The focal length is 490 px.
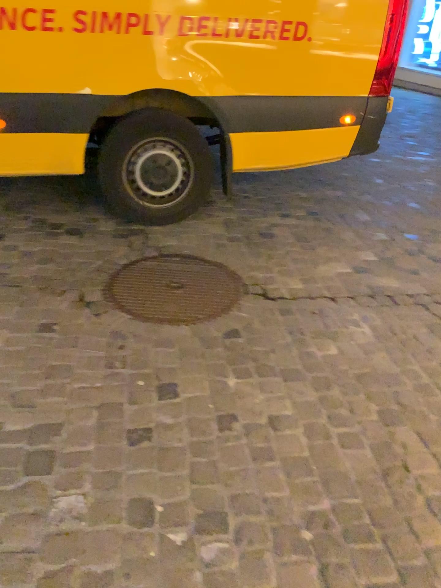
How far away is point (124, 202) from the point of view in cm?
321

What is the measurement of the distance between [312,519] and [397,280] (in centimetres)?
169

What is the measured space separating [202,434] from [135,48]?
2.02m

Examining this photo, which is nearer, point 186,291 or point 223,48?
point 186,291

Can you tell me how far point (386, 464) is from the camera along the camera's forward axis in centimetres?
158

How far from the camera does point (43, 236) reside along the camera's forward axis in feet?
9.56

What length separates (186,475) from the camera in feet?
4.91

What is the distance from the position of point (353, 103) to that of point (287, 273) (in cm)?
124

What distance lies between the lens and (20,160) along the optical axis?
274 centimetres

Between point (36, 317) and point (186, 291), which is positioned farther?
point (186, 291)

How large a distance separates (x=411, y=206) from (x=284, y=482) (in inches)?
113

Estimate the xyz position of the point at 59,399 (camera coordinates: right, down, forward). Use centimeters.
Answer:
(-57, 40, 175)

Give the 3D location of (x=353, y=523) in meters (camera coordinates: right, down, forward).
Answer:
(0.38, 0.67, 1.38)

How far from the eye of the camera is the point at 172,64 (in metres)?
2.65

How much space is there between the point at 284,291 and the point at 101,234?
3.99 ft

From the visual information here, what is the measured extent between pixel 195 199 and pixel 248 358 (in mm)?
1453

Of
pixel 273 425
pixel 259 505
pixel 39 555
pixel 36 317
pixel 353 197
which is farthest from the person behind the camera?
pixel 353 197

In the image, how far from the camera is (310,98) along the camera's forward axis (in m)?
2.98

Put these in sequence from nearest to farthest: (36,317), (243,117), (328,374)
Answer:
1. (328,374)
2. (36,317)
3. (243,117)

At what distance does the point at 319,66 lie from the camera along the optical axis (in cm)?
288

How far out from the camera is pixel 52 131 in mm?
2674

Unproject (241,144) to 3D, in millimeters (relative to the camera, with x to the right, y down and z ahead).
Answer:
(137, -909, 3102)

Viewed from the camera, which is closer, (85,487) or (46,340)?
(85,487)
